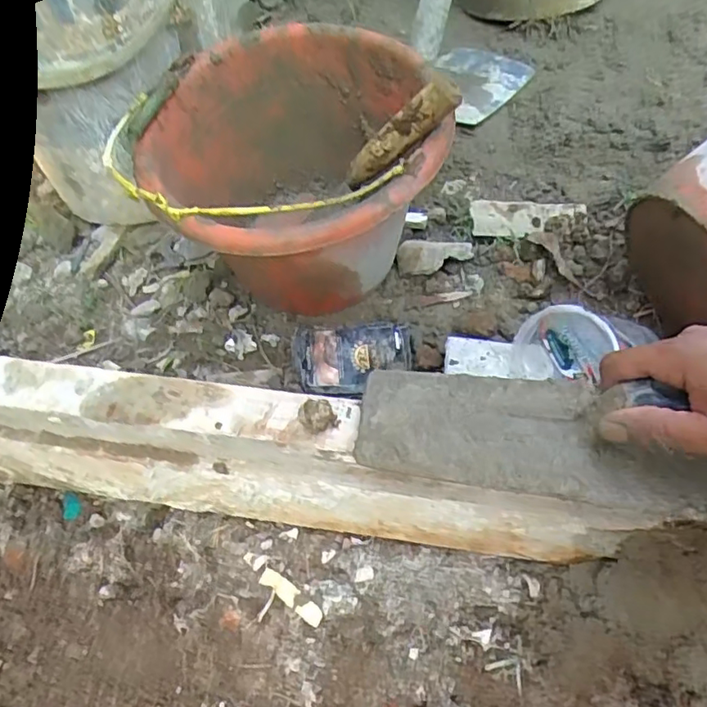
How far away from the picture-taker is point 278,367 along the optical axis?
0.61 m

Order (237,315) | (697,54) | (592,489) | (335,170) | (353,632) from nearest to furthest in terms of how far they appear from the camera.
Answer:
(592,489)
(353,632)
(237,315)
(335,170)
(697,54)

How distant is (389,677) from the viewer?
0.47 m

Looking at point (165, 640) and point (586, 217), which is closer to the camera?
point (165, 640)

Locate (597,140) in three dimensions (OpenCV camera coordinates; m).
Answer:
(0.341, -0.297, 0.827)

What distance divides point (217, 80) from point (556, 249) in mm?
414

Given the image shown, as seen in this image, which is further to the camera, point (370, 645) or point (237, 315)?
point (237, 315)

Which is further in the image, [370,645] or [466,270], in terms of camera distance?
[466,270]

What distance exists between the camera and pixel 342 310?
2.165 feet

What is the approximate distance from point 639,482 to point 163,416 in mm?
310

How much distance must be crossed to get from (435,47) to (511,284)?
44.6 centimetres

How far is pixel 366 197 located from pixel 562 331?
0.763ft

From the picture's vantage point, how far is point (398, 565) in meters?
0.47

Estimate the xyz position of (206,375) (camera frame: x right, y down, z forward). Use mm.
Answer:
(-153, 23, 617)

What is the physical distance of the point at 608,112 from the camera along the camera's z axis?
0.89m

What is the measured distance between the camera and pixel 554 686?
439 mm

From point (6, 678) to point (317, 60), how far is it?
2.200 ft

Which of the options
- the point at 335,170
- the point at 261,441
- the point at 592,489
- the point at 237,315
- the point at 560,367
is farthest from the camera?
the point at 335,170

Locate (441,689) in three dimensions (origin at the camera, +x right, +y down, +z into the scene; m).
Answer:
(0.070, 0.269, 0.474)

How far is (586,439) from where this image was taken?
1.200 ft

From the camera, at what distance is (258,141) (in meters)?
0.71

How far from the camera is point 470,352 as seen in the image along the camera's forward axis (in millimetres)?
567

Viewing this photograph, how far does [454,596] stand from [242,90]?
1.841 ft
